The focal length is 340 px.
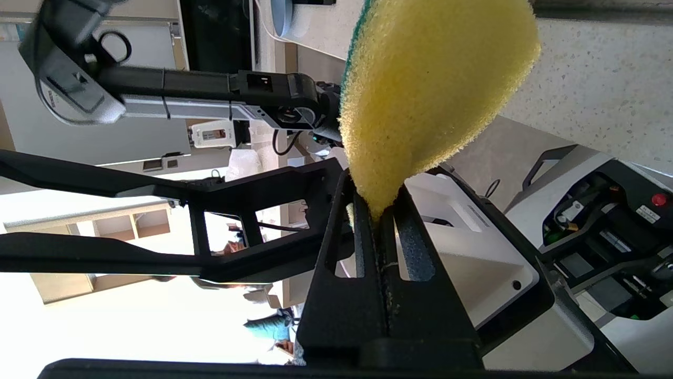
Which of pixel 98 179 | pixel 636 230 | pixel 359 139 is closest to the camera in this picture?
pixel 359 139

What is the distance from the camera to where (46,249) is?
0.181 metres

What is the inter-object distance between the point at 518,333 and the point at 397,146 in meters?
0.392

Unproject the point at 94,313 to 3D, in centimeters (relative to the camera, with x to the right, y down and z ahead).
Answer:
(-248.4, 128.2, 340.4)

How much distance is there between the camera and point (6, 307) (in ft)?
9.474

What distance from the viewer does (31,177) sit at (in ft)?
0.710

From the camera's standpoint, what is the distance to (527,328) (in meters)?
0.379

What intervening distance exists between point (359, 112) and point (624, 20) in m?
0.305

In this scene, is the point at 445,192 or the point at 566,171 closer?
the point at 445,192

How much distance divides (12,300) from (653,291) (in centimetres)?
428.8

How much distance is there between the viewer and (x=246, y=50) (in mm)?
1435

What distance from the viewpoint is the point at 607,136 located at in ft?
0.919

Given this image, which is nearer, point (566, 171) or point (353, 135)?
point (353, 135)

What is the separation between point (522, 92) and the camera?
335 mm

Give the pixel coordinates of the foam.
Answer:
(426, 99)

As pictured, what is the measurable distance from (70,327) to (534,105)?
14.415ft

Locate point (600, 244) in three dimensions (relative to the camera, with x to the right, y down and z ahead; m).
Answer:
(0.692, 0.148, 0.871)

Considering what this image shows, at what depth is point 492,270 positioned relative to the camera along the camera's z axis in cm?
37.1
